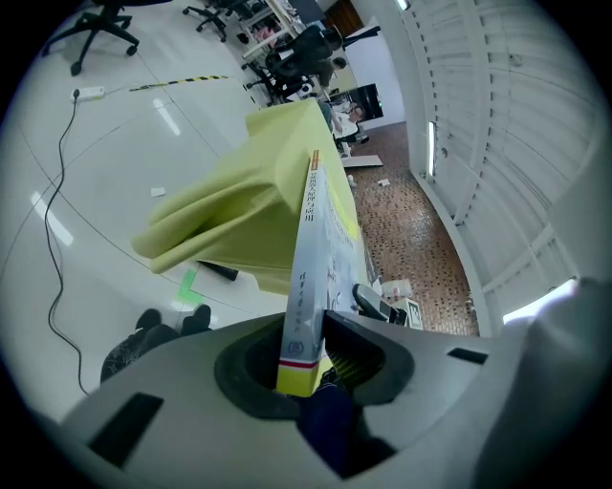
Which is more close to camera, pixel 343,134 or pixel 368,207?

pixel 343,134

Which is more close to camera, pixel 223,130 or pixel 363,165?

pixel 223,130

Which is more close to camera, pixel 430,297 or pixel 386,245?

pixel 430,297

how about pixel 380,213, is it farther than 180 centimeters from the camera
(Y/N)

Y

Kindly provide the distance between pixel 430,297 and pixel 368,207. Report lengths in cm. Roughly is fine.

248 centimeters

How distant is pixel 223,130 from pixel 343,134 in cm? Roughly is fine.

186 centimeters

